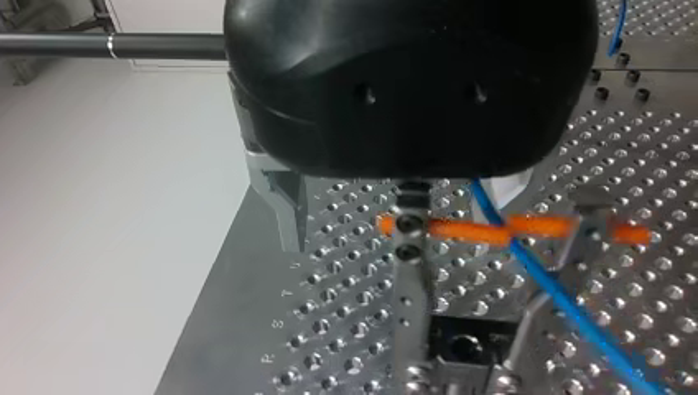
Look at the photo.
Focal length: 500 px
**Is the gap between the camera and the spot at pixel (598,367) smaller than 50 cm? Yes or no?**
Yes

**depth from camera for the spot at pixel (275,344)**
The depth is 25.2 cm.

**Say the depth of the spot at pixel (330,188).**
Somewhere near 33.6 cm.

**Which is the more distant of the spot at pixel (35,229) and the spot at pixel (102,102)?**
The farther one is the spot at pixel (102,102).

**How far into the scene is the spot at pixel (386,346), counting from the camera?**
Maybe 24.6 cm.

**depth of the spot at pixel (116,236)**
130.8 cm or so.

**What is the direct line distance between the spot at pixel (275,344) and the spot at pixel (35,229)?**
Best guess: 134.4 cm.

